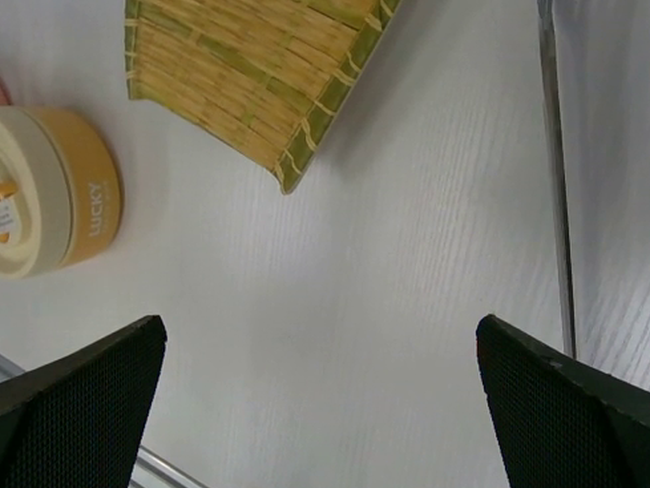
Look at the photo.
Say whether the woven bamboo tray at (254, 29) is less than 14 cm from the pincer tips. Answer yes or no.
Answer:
No.
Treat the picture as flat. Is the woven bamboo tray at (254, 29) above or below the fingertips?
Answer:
Above.
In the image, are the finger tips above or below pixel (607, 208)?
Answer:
Below.
